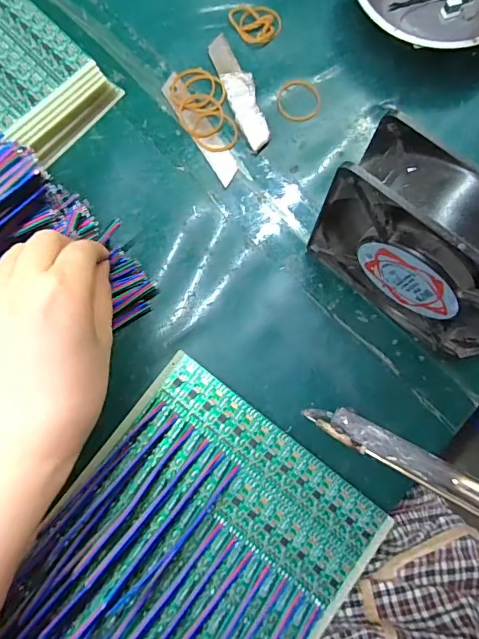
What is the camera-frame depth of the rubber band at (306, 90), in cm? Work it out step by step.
Edge pixels: (275, 101), (321, 101)
Physical size across the line of sight: about 3.5 cm
Size in pixels = 321 - 275 = 46 px
Focal length: about 460 px
Depth = focal length * physical size / size in pixels = 460 * 3.5 / 46 = 35.0 cm
